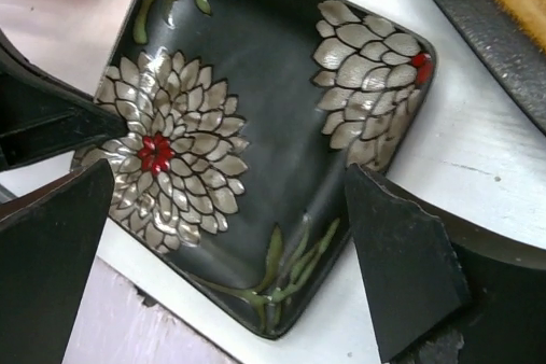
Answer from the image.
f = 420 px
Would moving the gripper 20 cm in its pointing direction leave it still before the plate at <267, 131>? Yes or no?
no

